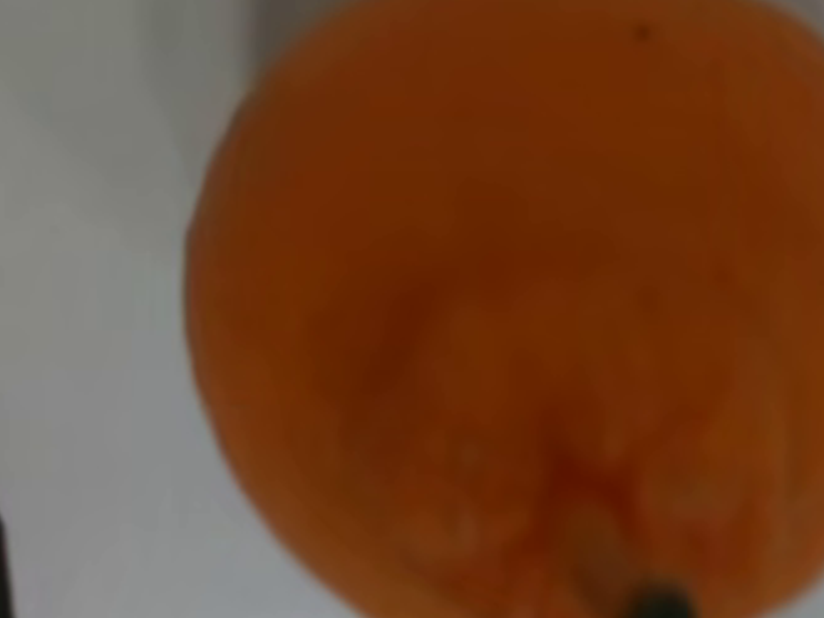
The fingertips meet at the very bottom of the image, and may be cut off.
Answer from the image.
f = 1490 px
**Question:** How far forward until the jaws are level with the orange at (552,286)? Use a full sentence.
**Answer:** Along the tool axis, the orange at (552,286) sits beyond the tool tip by 0.026 m.

